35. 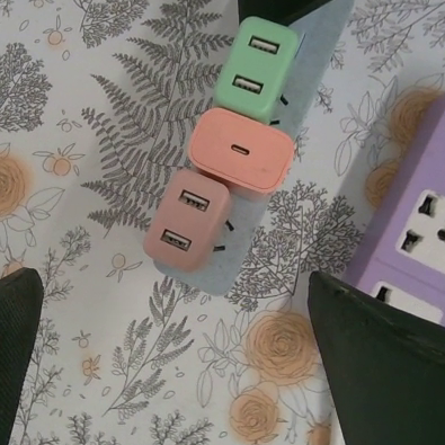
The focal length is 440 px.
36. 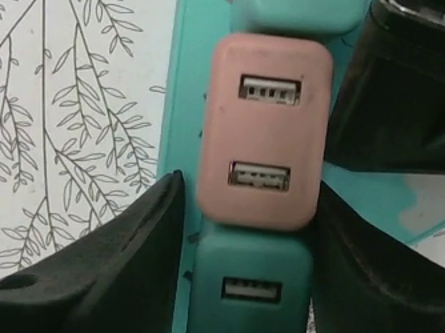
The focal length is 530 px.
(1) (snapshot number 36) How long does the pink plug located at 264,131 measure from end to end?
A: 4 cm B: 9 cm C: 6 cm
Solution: A
